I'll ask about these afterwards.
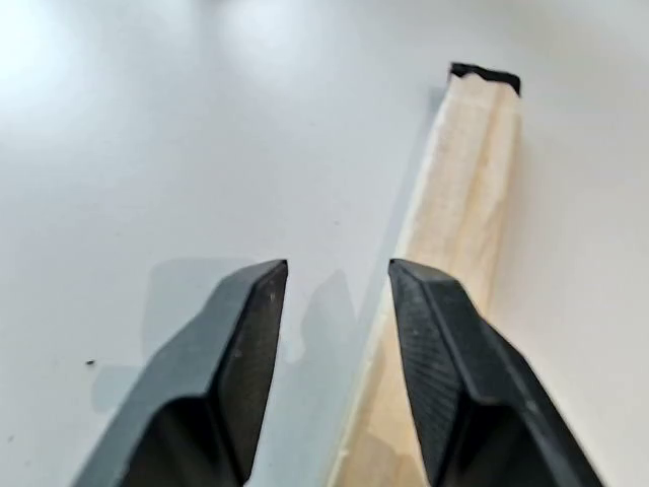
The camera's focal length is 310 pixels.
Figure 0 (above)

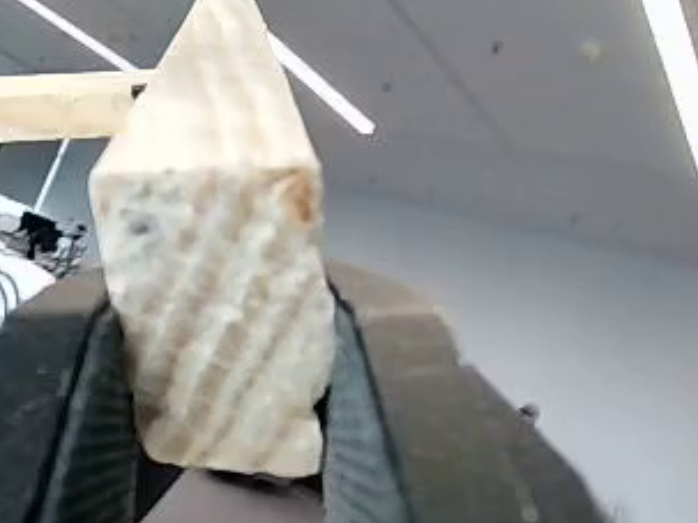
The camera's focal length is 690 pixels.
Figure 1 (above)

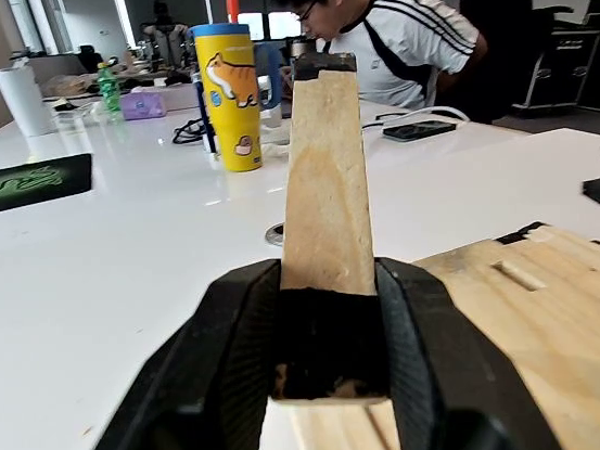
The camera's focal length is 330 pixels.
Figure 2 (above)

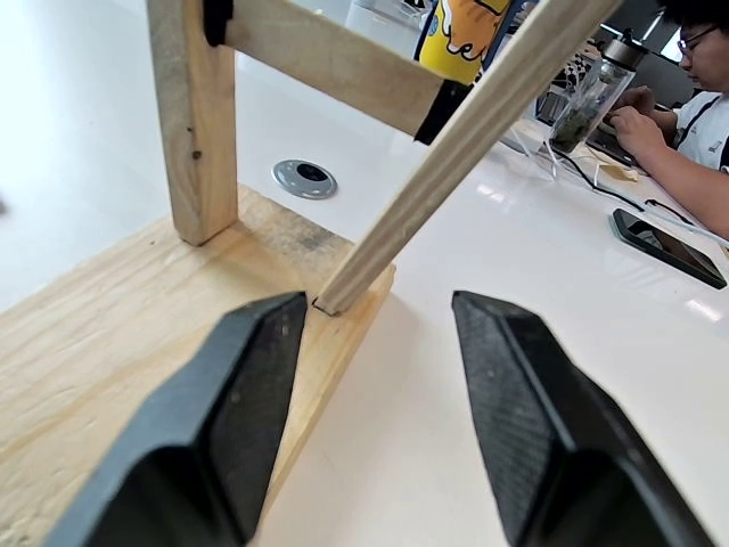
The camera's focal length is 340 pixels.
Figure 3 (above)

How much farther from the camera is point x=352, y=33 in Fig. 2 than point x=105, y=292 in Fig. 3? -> 0.954 m
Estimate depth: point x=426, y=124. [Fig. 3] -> ~0.142 m
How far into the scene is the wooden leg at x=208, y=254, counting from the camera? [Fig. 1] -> ~0.076 m
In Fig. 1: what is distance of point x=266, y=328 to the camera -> ~0.079 m
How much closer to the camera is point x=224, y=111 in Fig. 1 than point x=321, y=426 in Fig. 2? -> 0.065 m
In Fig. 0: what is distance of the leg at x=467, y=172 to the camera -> ~0.140 m
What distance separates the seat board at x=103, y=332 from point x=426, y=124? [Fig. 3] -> ~0.162 m
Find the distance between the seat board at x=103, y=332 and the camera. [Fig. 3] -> ~0.148 m
